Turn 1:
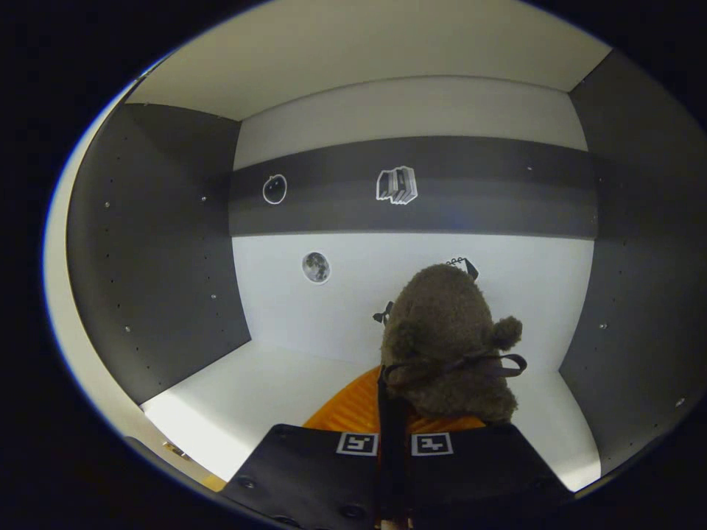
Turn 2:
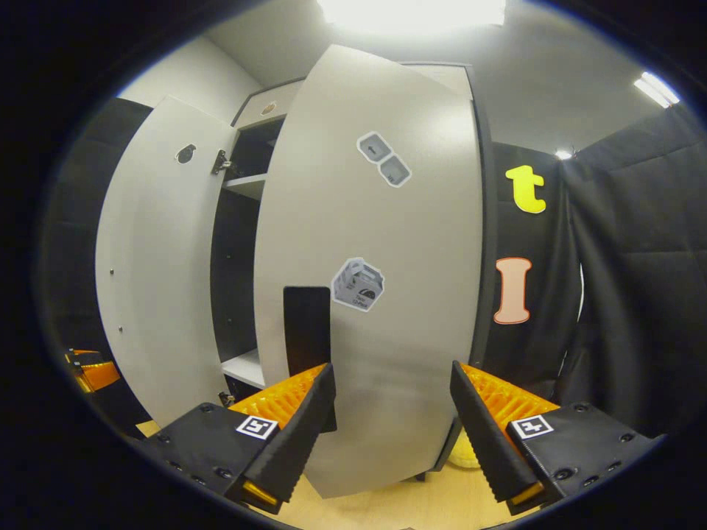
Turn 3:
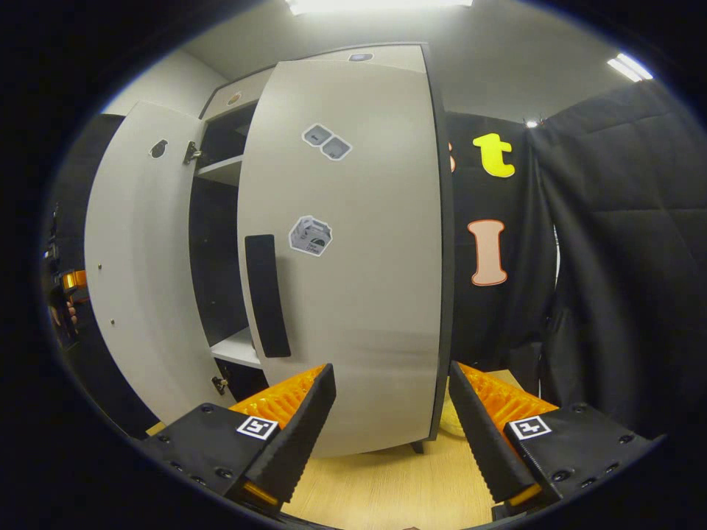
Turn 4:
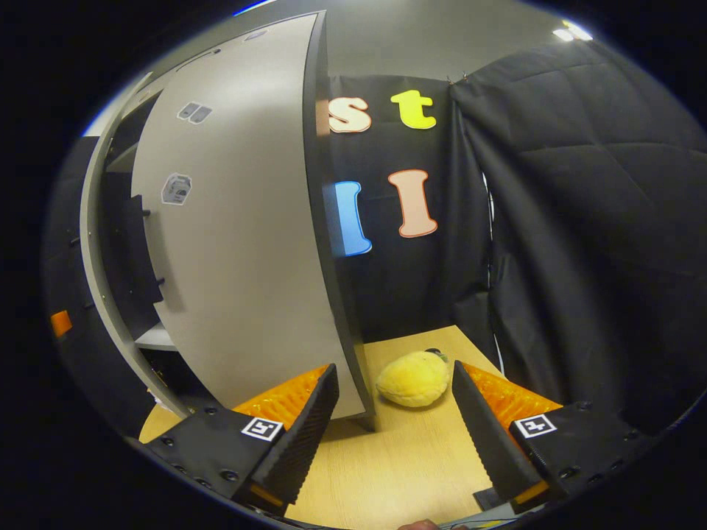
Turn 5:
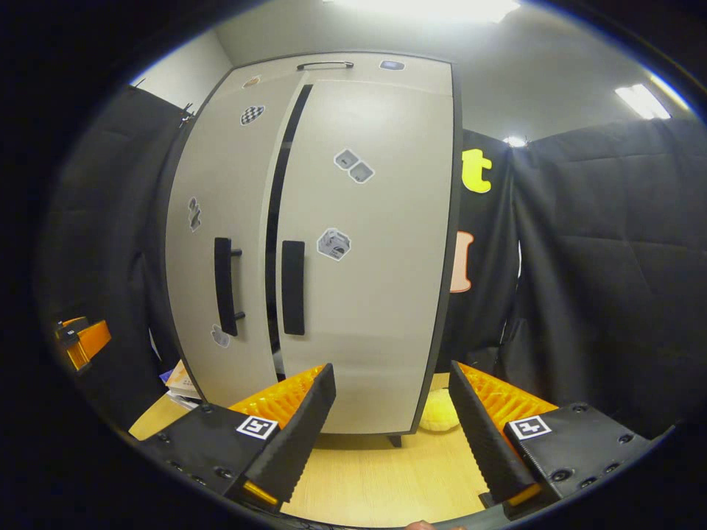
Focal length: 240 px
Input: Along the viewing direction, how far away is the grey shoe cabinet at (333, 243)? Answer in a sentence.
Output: I'd estimate 0.306m.
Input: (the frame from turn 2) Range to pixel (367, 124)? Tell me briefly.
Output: Roughly 0.270m.
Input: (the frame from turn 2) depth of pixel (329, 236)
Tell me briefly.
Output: About 0.269m.
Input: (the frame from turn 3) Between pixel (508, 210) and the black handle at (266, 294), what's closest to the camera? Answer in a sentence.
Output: The black handle at (266, 294) is closest.
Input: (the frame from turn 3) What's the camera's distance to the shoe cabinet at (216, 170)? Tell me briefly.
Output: Roughly 0.410m from the viewpoint.
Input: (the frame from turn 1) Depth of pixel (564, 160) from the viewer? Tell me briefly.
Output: About 0.157m from the camera.
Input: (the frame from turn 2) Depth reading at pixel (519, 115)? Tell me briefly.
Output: 0.906m from the camera.
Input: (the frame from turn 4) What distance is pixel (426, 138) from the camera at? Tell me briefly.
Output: Looks like 0.867m.
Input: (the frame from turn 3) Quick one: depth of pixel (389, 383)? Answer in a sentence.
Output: Pixel (389, 383) sits about 0.298m away.
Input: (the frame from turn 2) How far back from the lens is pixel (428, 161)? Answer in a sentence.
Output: It's roughly 0.256m from the lens.
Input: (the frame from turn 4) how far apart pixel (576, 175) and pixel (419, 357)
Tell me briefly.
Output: About 0.736m apart.
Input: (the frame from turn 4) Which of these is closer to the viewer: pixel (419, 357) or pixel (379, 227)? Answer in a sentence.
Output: Pixel (419, 357) is closer to the camera.
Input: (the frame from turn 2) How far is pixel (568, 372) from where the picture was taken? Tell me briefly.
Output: Roughly 0.577m from the viewpoint.
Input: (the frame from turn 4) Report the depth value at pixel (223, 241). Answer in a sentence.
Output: It's 0.238m away.
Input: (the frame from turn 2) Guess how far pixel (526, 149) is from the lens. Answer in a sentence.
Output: It's about 0.851m away.
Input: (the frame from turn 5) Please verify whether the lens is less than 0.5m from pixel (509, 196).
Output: no
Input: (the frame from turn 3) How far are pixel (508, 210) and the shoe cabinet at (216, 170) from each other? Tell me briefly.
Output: Around 1.080m.
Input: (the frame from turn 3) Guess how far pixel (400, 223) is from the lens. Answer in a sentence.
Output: It's about 0.275m away.
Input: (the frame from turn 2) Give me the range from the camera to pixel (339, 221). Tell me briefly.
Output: Roughly 0.268m from the viewpoint.
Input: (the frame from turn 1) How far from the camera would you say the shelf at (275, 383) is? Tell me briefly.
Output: Looks like 0.260m.
